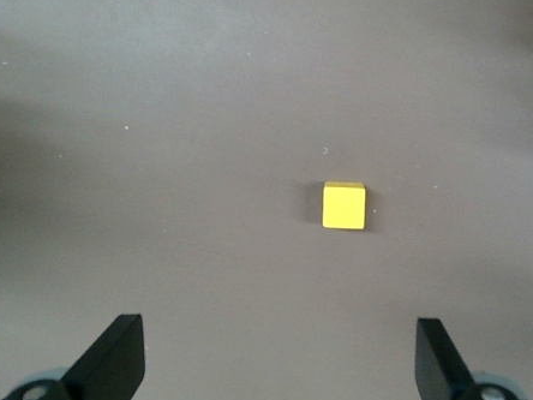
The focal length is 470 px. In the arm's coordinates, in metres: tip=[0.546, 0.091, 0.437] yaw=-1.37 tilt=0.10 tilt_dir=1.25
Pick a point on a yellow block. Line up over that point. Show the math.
Yellow block: pixel (342, 197)
Spot straight below the gripper: (332, 185)
Gap right in the image ≈ 0.013 m
Gap up in the image ≈ -0.014 m
Image right, in the arm's axes = (cos(yaw), sin(yaw)) = (cos(-1.37), sin(-1.37)) = (0.199, -0.980)
Image up, in the arm's axes = (-sin(yaw), cos(yaw)) = (0.980, 0.199)
Move = gap right × image right + gap up × image up = 0.013 × (0.199, -0.980) + (-0.014) × (0.980, 0.199) = (-0.011, -0.016) m
Target = tip + move = (0.546, 0.091) + (-0.011, -0.016) = (0.535, 0.075) m
Distance to move = √((-0.011)² + (-0.016)²) = 0.019 m
Lined up before the move (within 0.02 m)? 0.019 < 0.02, so yes
